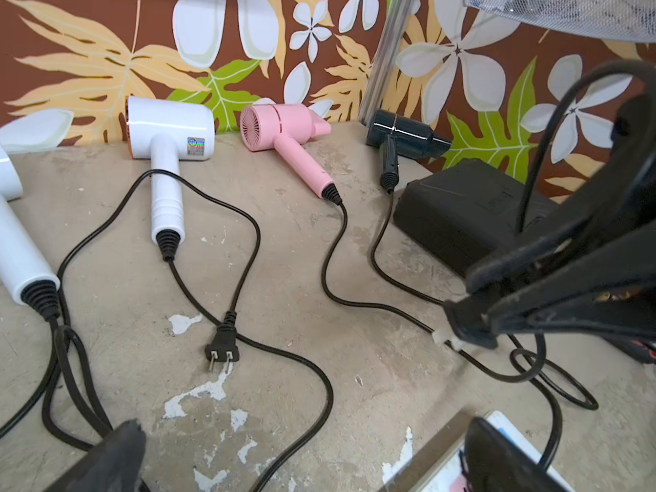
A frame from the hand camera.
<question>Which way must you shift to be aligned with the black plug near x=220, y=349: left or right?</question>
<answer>left</answer>
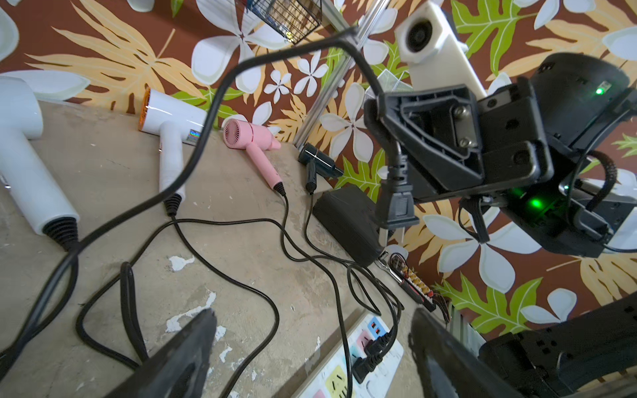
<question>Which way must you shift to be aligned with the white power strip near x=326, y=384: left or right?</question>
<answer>right</answer>
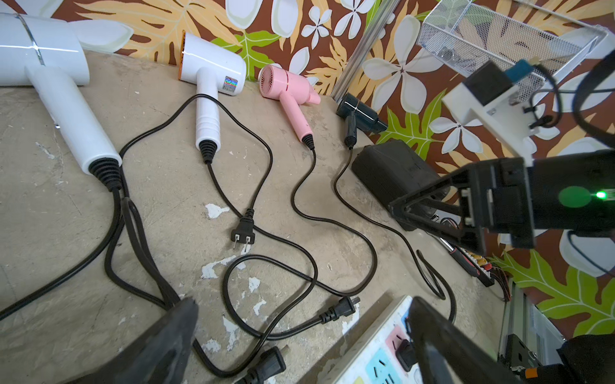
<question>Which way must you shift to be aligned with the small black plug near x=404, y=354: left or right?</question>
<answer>right</answer>
